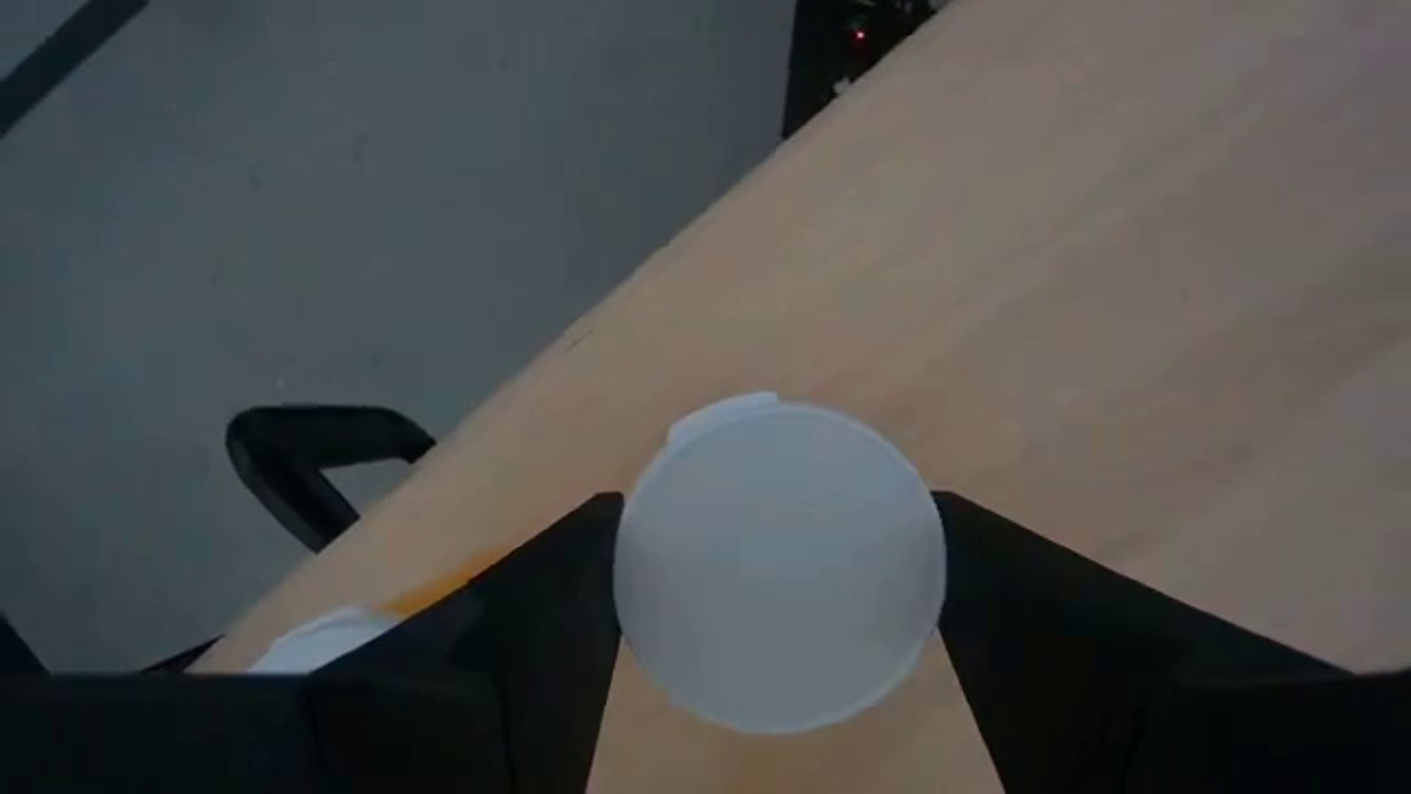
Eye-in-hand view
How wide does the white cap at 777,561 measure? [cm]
around 4.5 cm
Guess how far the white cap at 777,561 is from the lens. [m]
around 0.096 m
